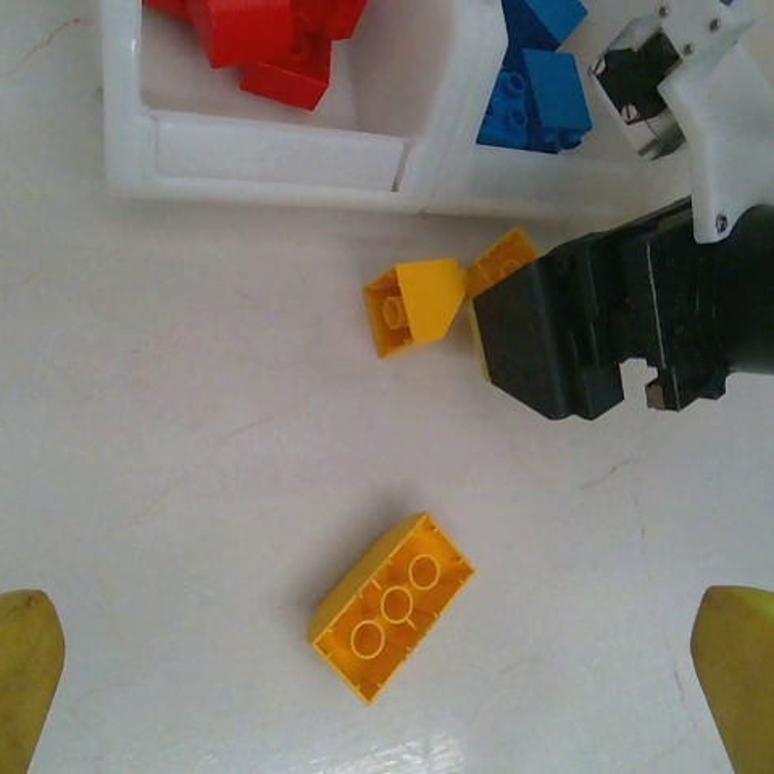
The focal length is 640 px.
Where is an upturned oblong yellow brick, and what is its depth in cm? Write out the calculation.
Position in the image: (392, 605)
Opposite edges: (334, 667), (442, 531)
Apparent size = sqrt((442 - 334)^2 + (667 - 531)^2) = 174 px
Actual size ≈ 6.3 cm
Depth = focal length * actual size / apparent size = 640 * 6.3 / 174 = 23.2 cm
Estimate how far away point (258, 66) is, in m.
0.241
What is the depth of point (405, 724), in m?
0.245
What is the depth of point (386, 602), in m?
0.233
